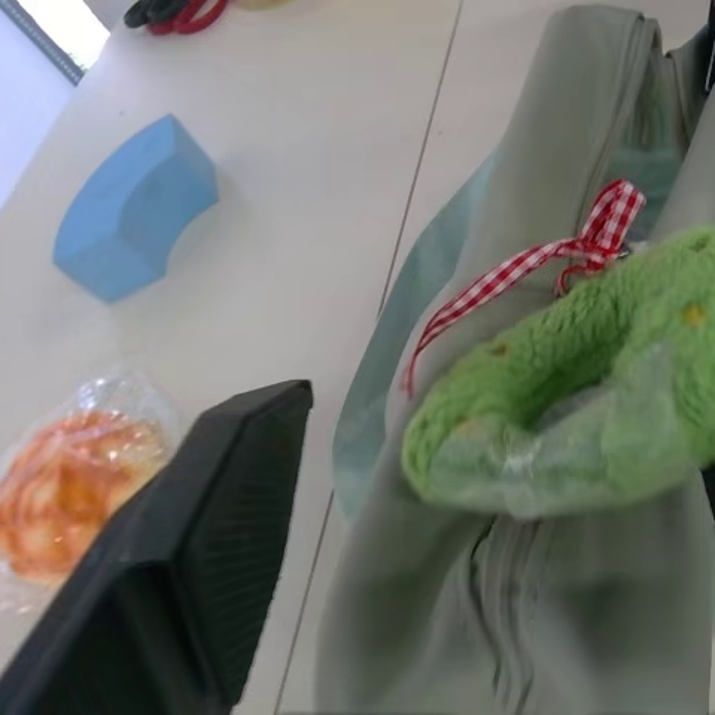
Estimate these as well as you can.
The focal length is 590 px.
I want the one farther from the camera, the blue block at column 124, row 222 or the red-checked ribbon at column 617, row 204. the blue block
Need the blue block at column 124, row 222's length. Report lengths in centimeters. around 13.2cm
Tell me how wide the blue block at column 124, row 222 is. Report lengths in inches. around 2.9in
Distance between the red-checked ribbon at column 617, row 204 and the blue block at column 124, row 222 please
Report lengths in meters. around 0.380m
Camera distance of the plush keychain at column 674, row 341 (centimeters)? around 7.2cm
